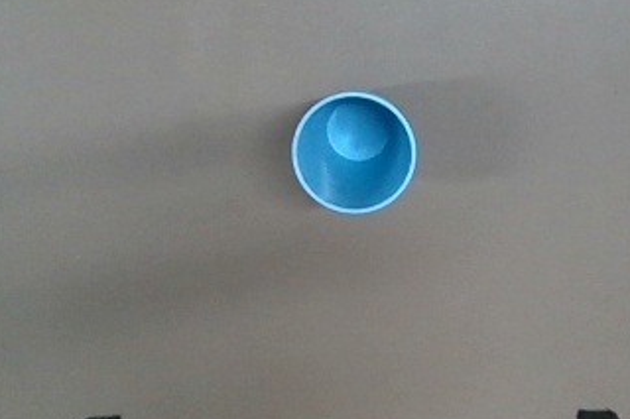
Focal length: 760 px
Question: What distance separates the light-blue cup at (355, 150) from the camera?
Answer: About 0.578 m.

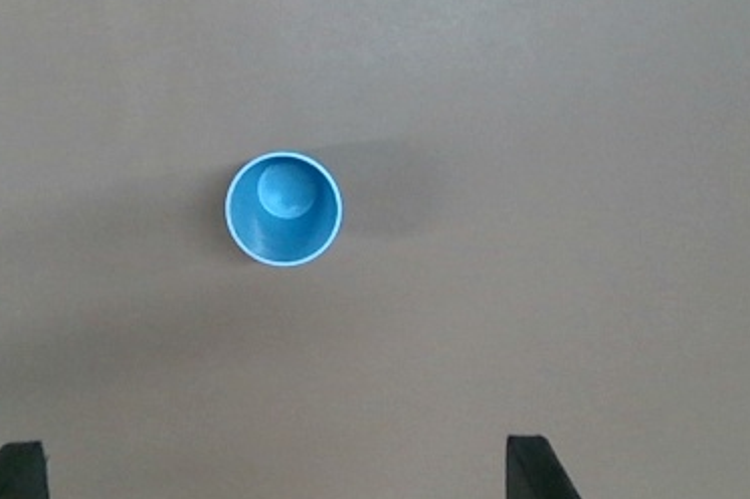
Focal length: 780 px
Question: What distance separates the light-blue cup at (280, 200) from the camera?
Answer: About 0.624 m.

